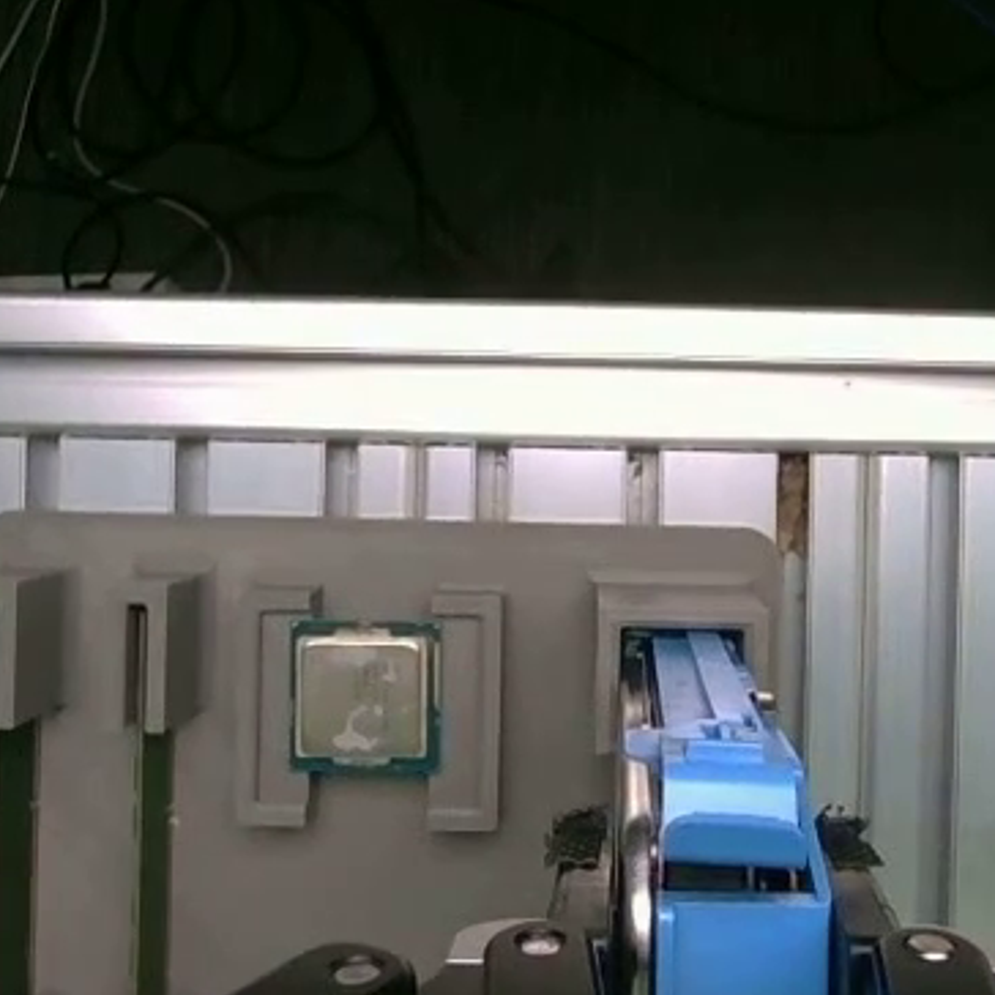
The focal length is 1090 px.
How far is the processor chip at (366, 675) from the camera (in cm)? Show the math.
Physical size: about 3.6 cm
Opposite edges: (366, 624), (366, 769)
Size in the image = 769 - 624 = 145 px
Distance from the camera = focal length * physical size / size in the image = 1090 * 3.6 / 145 = 27.1 cm
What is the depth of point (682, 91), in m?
1.116
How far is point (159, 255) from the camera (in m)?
1.120
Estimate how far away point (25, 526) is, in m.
0.275
